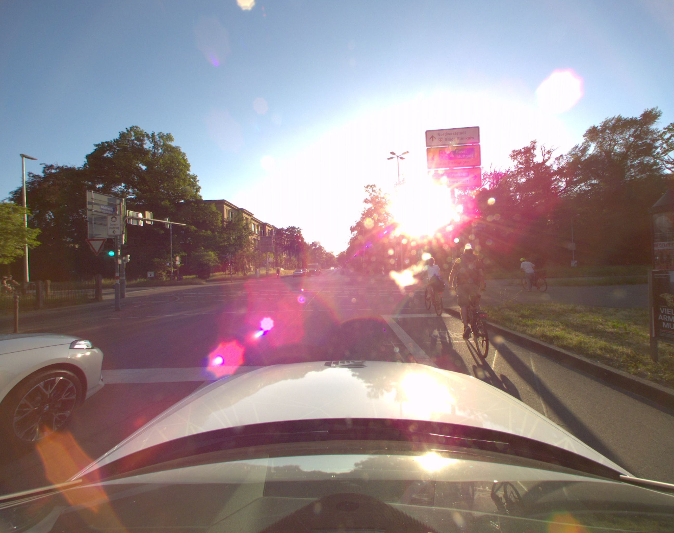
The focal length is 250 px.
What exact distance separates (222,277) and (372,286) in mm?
28207

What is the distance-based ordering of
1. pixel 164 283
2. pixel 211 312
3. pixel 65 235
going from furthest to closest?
pixel 65 235 > pixel 164 283 > pixel 211 312

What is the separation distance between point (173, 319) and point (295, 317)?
4017 mm

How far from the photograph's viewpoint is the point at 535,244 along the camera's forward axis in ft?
119

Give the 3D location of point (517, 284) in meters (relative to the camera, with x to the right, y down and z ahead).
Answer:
(10.92, 1.22, 15.64)

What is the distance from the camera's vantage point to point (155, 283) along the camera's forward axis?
3113cm

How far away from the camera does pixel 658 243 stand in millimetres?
14930

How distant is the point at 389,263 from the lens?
45255 millimetres

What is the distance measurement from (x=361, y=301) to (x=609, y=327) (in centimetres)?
756

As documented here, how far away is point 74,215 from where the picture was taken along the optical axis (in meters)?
39.6

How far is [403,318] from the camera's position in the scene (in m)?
7.00

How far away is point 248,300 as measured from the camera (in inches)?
488

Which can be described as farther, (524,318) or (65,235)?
(65,235)

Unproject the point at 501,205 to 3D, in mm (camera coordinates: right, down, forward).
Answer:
(25673, -9379, 40505)

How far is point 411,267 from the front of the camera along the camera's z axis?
142 feet

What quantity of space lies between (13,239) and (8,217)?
3.80 feet

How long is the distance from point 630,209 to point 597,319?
53207 millimetres

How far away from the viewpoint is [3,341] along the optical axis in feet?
6.99

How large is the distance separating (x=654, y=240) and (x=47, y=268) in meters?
70.7

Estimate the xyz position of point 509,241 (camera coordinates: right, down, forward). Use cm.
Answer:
(2507, -343, 3770)

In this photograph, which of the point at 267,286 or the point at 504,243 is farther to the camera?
the point at 504,243

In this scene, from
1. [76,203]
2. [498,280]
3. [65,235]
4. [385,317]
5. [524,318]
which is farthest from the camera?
[65,235]
